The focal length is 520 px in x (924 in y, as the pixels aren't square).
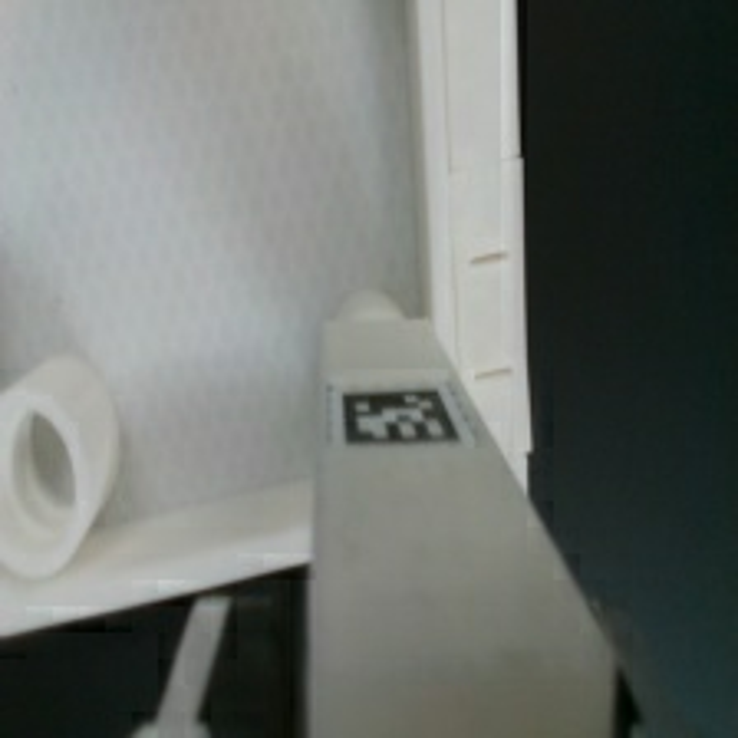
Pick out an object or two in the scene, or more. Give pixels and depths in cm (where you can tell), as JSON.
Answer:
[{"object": "round socket", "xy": [41, 462], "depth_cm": 17.5}, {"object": "held leg", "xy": [413, 495]}]

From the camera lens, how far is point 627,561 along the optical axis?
0.663ft

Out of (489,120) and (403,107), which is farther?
(403,107)

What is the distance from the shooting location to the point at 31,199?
16.7cm

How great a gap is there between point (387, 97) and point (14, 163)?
0.119 meters

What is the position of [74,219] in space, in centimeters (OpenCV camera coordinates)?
(-9.7, -2.6, 16.8)

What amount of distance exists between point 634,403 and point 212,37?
165 millimetres

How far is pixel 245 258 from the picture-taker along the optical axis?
0.571ft

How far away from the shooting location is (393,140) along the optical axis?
173 millimetres

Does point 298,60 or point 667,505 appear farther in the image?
point 667,505

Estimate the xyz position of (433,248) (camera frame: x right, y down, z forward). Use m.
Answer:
(0.017, -0.019, 0.153)

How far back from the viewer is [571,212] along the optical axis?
0.183m

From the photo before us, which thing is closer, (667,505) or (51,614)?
(51,614)

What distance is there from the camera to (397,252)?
178 mm

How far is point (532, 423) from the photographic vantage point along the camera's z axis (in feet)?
0.630

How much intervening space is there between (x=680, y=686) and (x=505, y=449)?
0.366 feet

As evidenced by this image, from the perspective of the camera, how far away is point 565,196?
183 mm
